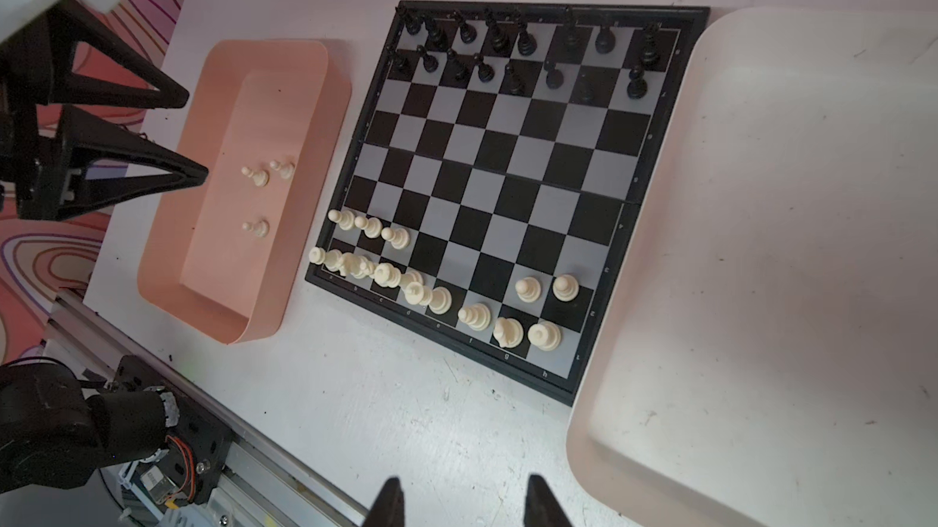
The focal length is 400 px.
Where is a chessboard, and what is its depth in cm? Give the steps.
Position in the image: (509, 133)
Edges: (437, 342), (554, 5)
Span in pixels = √((554 − 437)² + (342 − 5)²) = 357 px
Actual span ≈ 24.7 cm
Depth = focal length × actual span ÷ span in pixels = 400 × 24.7 ÷ 357 = 27.7 cm
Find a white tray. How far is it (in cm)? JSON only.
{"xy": [811, 418], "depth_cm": 21.4}
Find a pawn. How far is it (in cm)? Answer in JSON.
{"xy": [636, 89], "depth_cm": 25.6}
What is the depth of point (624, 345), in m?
0.256
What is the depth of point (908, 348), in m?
0.203
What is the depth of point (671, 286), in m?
0.250
